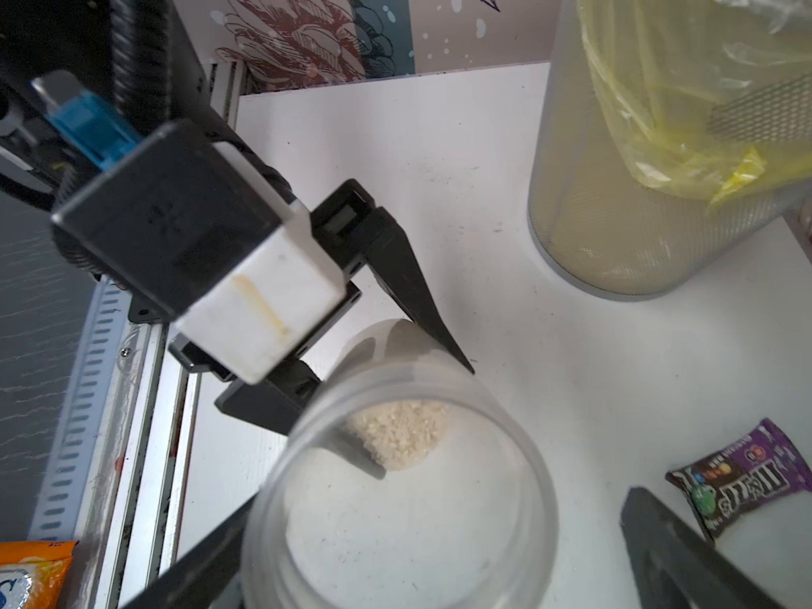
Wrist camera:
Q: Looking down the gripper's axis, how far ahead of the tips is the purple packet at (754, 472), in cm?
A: Roughly 15.6 cm ahead of the tips.
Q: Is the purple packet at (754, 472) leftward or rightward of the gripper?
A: From what I can see, right.
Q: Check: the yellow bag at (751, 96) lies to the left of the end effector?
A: No.
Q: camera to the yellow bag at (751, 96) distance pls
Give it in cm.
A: It's about 17.1 cm away.
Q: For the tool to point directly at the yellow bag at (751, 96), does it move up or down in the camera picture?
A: Up, toward the yellow bag at (751, 96).
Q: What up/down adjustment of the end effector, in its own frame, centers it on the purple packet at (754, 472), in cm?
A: Move the gripper 17.3 cm down.
